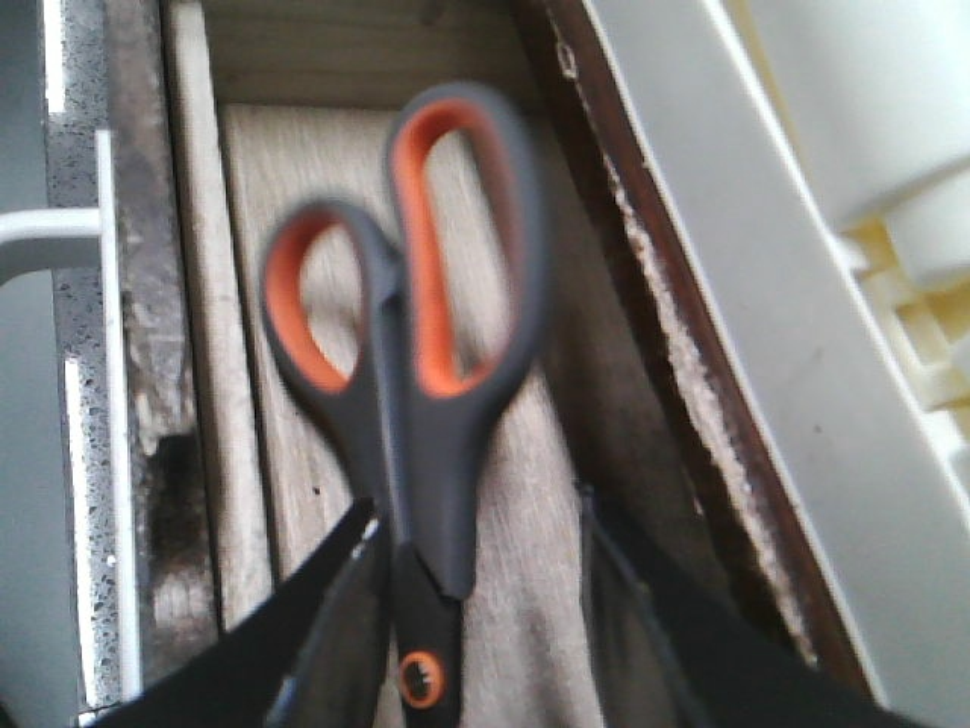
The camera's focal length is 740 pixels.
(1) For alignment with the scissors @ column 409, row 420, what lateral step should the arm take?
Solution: Left by 1.5 cm
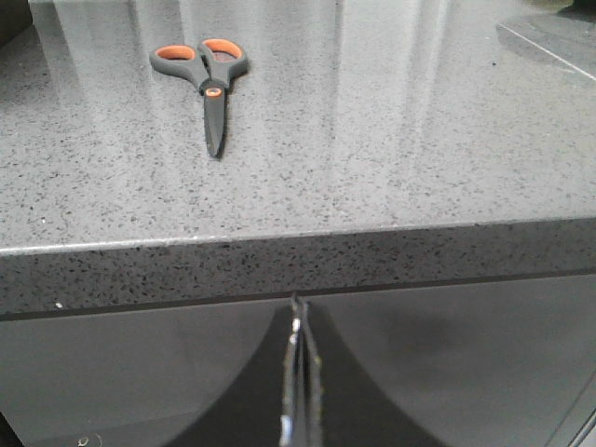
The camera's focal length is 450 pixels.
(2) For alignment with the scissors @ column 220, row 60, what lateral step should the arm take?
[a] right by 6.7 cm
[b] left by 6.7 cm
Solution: b
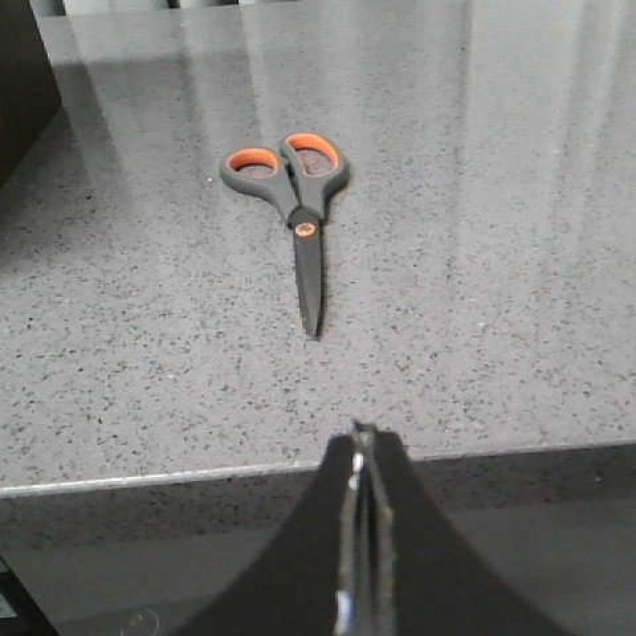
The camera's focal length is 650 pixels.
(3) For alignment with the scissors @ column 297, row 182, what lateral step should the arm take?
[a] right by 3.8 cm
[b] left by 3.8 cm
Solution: b
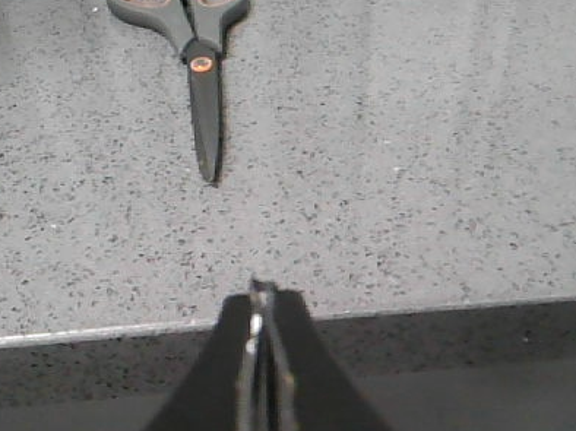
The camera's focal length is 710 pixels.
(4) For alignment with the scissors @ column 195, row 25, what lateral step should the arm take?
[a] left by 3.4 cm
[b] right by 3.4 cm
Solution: a
